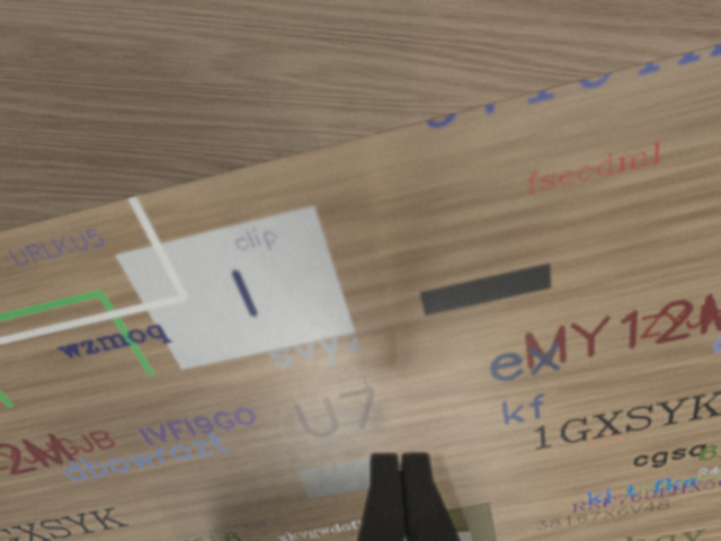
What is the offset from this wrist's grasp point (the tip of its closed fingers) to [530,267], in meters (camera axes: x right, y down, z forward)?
(0.029, -0.046, -0.005)

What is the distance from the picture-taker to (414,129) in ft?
0.287

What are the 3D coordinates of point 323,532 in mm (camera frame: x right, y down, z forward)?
(-12, 86, 150)

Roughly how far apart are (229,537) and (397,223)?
12.1 cm

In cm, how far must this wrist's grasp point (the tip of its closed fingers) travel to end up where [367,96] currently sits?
95.1

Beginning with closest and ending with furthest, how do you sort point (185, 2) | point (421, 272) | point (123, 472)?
point (421, 272)
point (123, 472)
point (185, 2)

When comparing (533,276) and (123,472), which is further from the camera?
(123,472)

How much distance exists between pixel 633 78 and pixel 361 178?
5.3 cm

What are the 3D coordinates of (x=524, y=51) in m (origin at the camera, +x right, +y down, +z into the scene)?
(0.332, -0.444, 0.932)

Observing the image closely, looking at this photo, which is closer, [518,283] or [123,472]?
[518,283]

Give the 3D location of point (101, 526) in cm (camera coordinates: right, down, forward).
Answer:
(-8.2, 8.1, 14.5)

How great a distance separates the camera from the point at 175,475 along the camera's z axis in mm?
134

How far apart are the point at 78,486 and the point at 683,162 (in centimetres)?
17.6

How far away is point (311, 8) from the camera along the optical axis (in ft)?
2.901

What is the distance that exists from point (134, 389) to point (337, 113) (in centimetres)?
93.8

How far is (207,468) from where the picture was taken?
0.133 metres

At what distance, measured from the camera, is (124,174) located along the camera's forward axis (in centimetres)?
103.3

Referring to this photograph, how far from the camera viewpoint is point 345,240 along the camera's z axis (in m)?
0.098

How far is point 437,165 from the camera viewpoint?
91 millimetres

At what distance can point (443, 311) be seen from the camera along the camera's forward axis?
108 millimetres

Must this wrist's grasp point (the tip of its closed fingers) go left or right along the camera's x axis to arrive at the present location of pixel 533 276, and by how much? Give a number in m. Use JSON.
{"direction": "right", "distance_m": 0.030}

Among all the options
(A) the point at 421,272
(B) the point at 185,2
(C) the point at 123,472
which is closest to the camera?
(A) the point at 421,272

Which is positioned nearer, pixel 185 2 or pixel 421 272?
pixel 421 272

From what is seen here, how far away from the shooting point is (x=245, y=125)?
988 millimetres

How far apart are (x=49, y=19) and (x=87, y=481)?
3.471ft

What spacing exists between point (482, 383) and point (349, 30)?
0.933m
